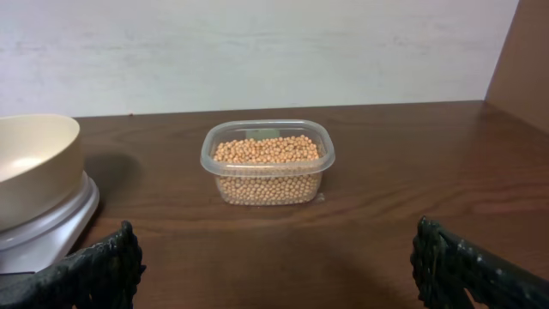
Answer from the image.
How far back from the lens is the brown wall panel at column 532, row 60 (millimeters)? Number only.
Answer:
530
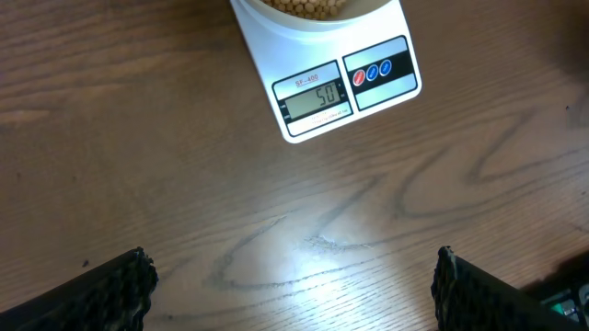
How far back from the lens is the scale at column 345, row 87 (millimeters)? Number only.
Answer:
290
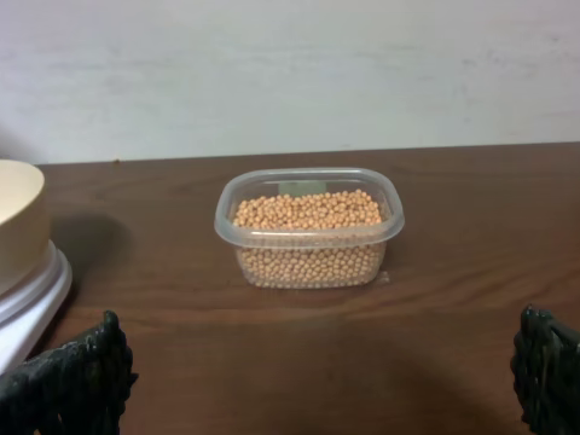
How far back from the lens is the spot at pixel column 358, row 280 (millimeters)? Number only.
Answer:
337
